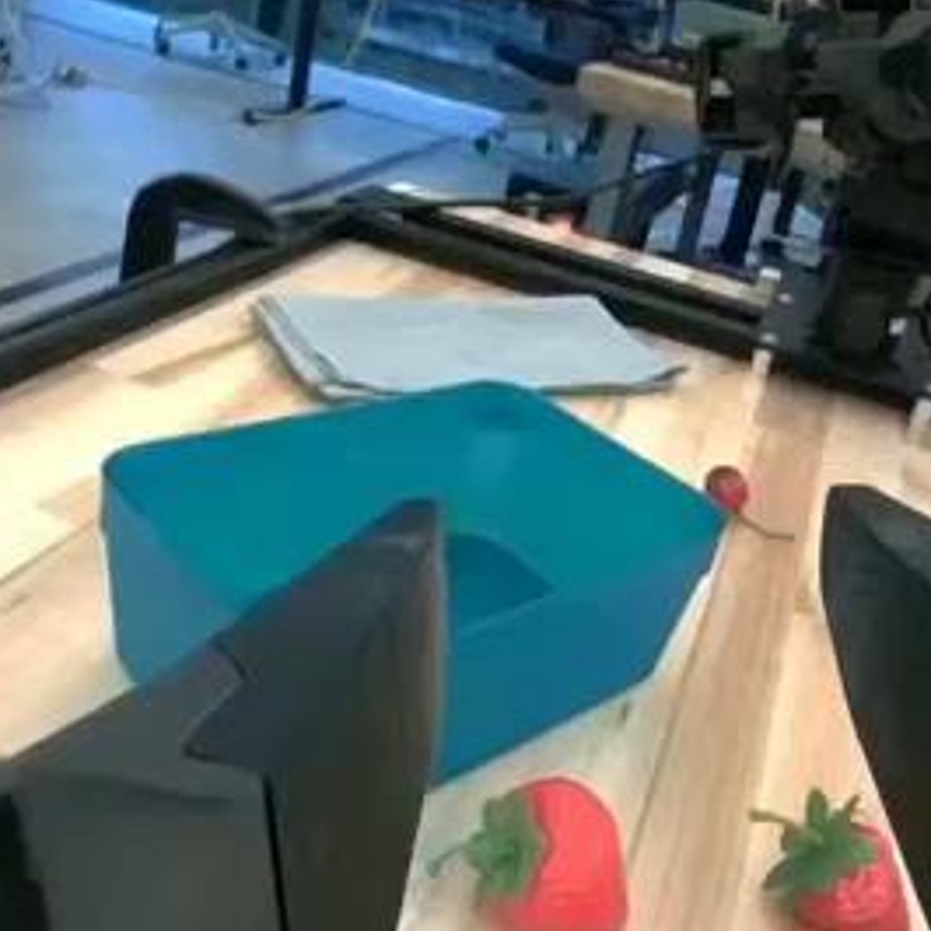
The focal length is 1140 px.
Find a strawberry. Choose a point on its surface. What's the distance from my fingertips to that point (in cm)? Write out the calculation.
Where the fingertips would meet: pixel (631, 541), depth ~ 11.0 cm
Strawberry: pixel (540, 852), depth ~ 28.7 cm
Forward = object depth - fingertip depth = 28.7 - 11.0 = 17.7 cm
Right of the fingertips ~ -0.6 cm
Down from the fingertips ~ 11.0 cm
Total distance = sqrt(forward**2 + right**2 + down**2) = sqrt(17.7**2 + (-0.6)**2 + 11.0**2) = 20.8 cm
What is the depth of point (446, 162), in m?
4.40
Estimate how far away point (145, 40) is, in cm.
524.3
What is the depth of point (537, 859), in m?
0.29
